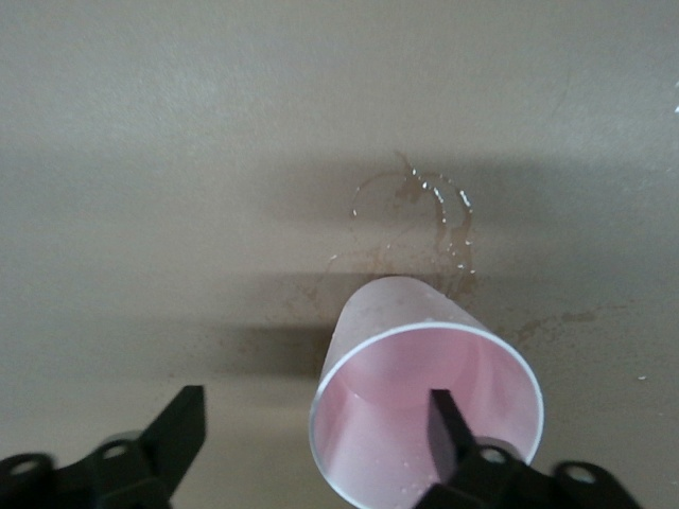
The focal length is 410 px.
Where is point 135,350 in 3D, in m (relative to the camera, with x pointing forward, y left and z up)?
(0.217, 0.110, -0.049)

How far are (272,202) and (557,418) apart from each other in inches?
7.83

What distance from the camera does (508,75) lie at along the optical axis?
0.19m

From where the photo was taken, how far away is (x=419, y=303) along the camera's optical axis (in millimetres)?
157

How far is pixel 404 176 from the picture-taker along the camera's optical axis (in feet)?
0.65

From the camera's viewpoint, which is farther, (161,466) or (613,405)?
(613,405)

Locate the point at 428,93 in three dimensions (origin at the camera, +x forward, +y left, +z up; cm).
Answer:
(18.7, -3.9, 7.6)

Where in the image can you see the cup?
[424, 398]

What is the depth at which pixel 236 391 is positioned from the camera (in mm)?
225

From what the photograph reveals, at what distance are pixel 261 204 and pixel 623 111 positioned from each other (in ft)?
0.58

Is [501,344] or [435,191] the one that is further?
[435,191]

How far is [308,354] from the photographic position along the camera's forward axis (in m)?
0.22

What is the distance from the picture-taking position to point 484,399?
17.4cm

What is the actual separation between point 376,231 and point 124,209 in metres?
0.12

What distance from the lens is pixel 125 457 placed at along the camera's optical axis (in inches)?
4.22

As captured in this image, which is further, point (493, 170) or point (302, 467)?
point (302, 467)

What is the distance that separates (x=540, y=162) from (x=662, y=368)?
0.451 ft

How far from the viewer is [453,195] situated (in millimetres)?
199
